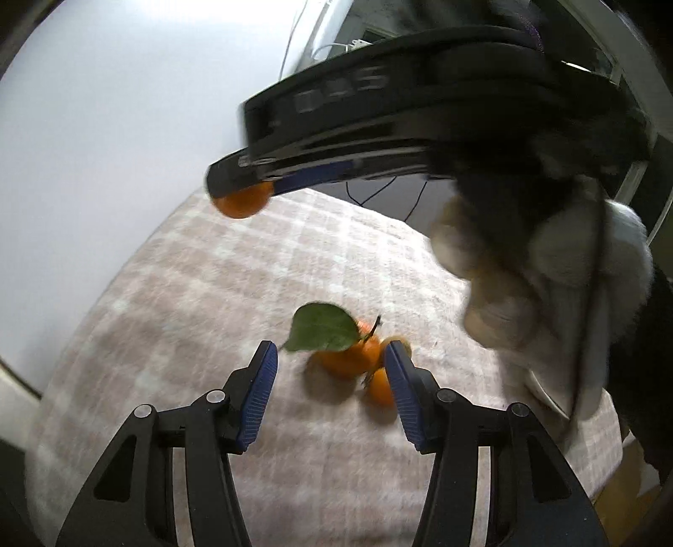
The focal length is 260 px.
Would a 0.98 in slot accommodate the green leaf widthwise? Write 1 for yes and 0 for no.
0
